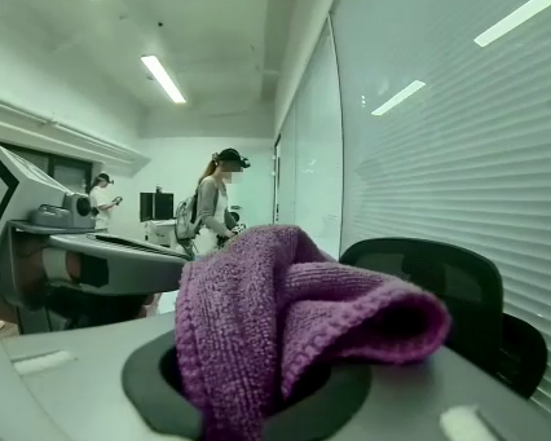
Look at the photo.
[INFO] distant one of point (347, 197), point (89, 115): Point (89, 115)
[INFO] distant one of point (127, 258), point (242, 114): Point (242, 114)
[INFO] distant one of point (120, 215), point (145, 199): Point (120, 215)
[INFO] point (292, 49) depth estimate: 1.84m
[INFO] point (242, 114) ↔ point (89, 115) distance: 3.09m
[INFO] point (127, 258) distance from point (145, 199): 3.68m
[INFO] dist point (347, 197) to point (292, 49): 2.10m
